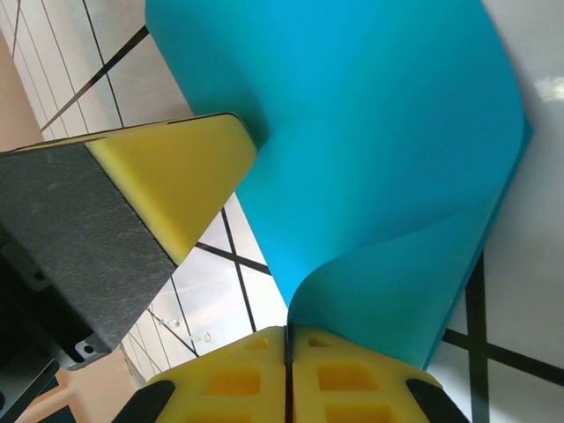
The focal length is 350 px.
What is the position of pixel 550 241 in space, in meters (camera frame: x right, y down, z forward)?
(0.045, 0.004, 0.058)

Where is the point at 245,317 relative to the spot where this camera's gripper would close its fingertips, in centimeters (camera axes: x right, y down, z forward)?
(-1.9, 1.4, 7.2)

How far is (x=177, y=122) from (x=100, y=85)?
0.169 metres

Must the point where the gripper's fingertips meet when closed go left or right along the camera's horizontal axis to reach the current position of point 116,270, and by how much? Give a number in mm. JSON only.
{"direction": "left", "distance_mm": 43}

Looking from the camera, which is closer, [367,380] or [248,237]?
[367,380]

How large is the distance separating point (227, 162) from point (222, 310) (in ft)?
0.372

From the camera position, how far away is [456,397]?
0.277 feet

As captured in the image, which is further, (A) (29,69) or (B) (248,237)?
(A) (29,69)

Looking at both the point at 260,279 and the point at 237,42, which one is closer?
the point at 237,42

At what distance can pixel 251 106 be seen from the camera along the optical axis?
10.6 centimetres

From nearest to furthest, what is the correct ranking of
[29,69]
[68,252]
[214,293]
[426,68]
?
[426,68]
[68,252]
[214,293]
[29,69]

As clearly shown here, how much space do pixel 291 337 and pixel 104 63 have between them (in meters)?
0.195

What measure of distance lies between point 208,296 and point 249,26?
0.144 metres

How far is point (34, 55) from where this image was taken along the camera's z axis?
13.95 inches

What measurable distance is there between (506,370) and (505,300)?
17mm

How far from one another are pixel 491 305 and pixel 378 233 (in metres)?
0.027

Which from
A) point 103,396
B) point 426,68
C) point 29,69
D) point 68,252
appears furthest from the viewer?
point 103,396

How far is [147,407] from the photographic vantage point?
5.7cm

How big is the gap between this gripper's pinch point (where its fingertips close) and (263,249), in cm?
4.3

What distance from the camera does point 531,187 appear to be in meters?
0.057

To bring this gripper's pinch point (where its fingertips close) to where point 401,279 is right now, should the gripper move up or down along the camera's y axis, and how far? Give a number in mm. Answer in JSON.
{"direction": "up", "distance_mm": 20}

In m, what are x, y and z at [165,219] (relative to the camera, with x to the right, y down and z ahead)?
(-0.028, 0.001, 0.083)

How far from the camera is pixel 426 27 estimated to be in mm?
60

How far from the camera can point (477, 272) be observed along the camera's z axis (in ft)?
0.229

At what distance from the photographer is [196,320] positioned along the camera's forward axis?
22.7 cm

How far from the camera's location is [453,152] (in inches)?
2.51

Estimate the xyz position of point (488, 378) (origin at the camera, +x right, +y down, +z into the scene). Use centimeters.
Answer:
(4.6, 3.6, 7.6)
